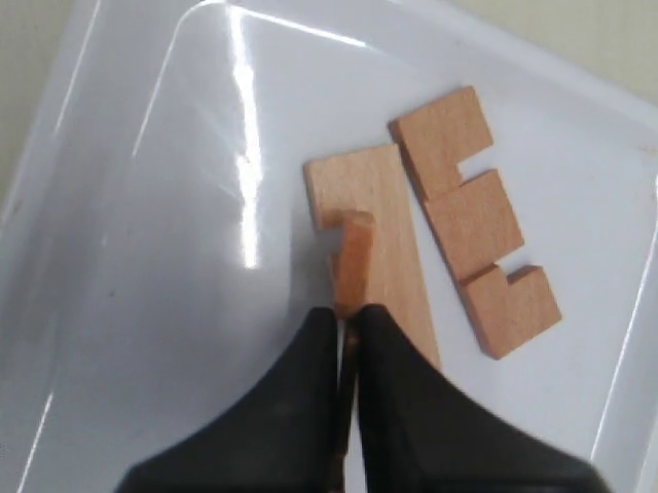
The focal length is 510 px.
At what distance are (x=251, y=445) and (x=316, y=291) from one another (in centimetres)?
7.9

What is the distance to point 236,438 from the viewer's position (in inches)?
2.52

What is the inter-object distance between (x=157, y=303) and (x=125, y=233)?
0.062 ft

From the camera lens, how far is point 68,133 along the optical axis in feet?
0.392

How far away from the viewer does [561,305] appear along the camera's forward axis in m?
0.165

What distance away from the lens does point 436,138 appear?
0.146m

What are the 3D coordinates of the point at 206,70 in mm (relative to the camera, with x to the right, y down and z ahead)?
(-31, -40, 129)

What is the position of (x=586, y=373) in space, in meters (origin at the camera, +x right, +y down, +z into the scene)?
(0.085, 0.049, 0.169)

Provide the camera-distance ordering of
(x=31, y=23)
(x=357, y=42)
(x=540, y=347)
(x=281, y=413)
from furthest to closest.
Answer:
(x=540, y=347) → (x=357, y=42) → (x=31, y=23) → (x=281, y=413)

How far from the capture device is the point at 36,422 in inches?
4.74

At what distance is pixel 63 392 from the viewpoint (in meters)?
0.122

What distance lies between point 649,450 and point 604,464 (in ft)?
0.074

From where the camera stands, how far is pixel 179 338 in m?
0.129

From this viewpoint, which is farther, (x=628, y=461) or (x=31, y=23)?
(x=628, y=461)

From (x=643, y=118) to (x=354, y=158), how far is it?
10.5cm

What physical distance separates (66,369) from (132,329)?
17mm

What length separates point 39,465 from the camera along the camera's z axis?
0.396 ft

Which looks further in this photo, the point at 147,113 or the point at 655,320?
the point at 655,320

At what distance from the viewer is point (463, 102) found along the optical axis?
0.148 meters

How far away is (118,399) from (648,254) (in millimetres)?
171

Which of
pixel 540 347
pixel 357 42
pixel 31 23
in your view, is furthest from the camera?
pixel 540 347

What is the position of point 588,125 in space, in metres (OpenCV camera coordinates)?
(0.085, -0.033, 0.166)

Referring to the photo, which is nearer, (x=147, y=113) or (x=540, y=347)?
(x=147, y=113)
